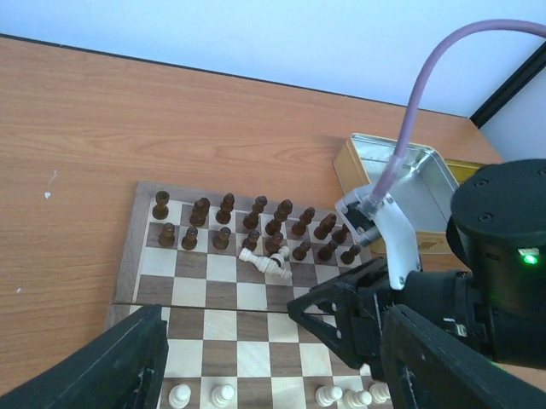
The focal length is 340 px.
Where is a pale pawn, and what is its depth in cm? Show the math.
Position in the image: (181, 394)
Edge pixels: (168, 396), (189, 396)
Size in the image = 189 − 168 = 21 px
True size ≈ 1.6 cm
Depth = focal length × true size / size in the image = 340 × 1.6 / 21 = 25.9 cm
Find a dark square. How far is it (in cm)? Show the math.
Position in the image: (218, 353)
Edge pixels: (203, 358), (236, 358)
Size in the image = 236 − 203 = 33 px
True size ≈ 2.9 cm
Depth = focal length × true size / size in the image = 340 × 2.9 / 33 = 29.9 cm
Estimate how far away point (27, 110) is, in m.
0.41
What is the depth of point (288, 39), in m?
0.60
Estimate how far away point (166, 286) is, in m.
0.31
